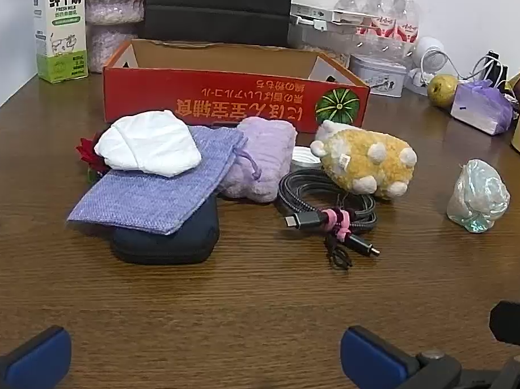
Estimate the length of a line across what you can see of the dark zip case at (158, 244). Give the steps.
Physical span ≈ 7.2 cm
Endpoints: (119, 258), (219, 224)
Span in the image = √((219 − 119)² + (258 − 224)²) = 106 px
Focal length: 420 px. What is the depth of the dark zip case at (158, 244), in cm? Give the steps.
Depth = focal length × physical span ÷ span in the image = 420 × 7.2 ÷ 106 = 28.5 cm
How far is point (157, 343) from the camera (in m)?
0.232
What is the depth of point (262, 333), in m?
0.243
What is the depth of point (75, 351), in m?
0.221
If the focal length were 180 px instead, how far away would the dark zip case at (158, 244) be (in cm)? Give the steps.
Depth = focal length × physical span ÷ span in the image = 180 × 7.2 ÷ 106 = 12.2 cm
